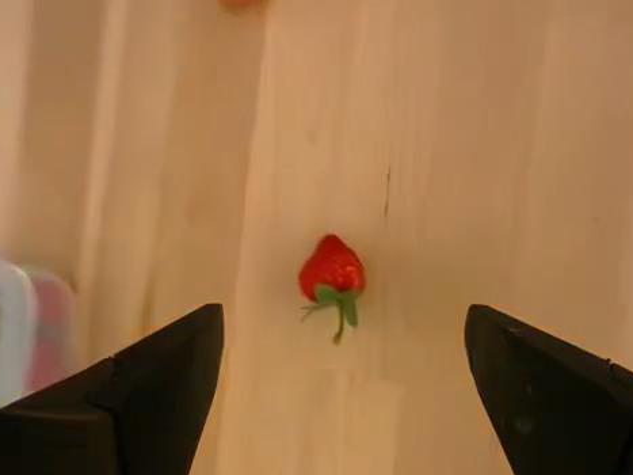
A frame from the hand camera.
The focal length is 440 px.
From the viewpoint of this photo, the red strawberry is 214 mm away.
